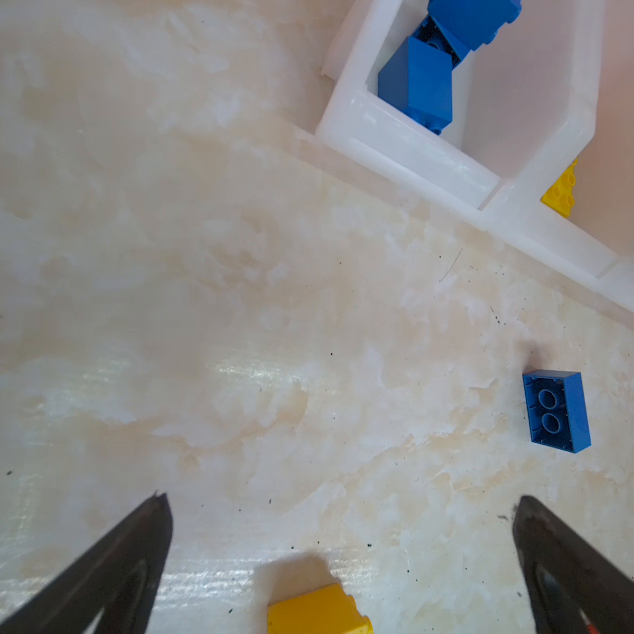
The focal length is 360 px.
Q: Which horizontal direction in the image must a gripper holding the yellow lego at (318,613) go to deliver it to the blue brick at (477,25), right or left?
A: right
Q: Pulled directly away from the camera, would the yellow lego at (318,613) lead the way ahead of the blue lego at (555,392)?
A: no
Q: If the blue lego at (555,392) stays put and the yellow lego at (318,613) is nudged so they separate, which way is the yellow lego at (318,613) nudged, left or right, as the camera sees it?
A: left
Q: From the camera's view, which side of the blue lego at (555,392), left or right, is nearer to the gripper?
A: left
Q: If the photo is rotated 90 degrees clockwise, which ends up farther left: the blue lego at (555,392) or the yellow lego at (318,613)?
A: the yellow lego
